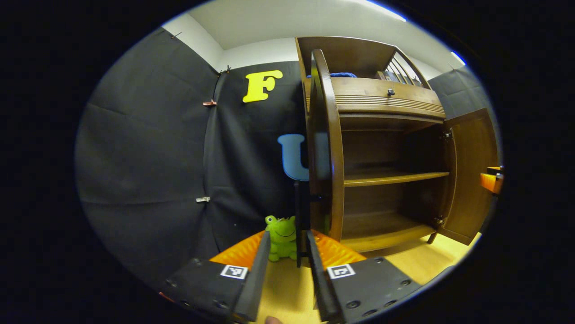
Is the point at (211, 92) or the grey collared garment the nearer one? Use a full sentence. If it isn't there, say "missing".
missing
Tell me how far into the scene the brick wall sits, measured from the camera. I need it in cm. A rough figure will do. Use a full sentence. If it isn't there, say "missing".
missing
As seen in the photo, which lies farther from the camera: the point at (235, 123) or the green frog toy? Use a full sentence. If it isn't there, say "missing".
When the point at (235, 123) and the green frog toy are compared by camera distance, the farther is the point at (235, 123).
